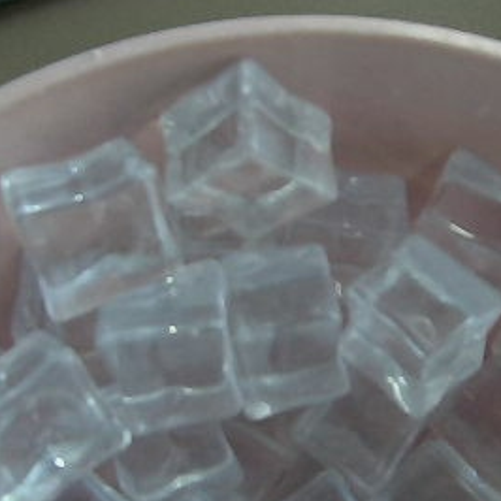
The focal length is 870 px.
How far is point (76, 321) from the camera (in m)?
0.16
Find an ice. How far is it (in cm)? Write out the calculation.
Pixel: (87, 213)
Endpoints: (25, 250), (158, 197)
Size in pixels = √((158 - 25)² + (250 - 197)²) = 143 px
Actual size ≈ 2.4 cm
Depth = focal length × actual size / size in pixels = 870 × 2.4 / 143 = 14.6 cm
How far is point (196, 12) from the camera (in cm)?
25.8
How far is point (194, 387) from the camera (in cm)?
15.9
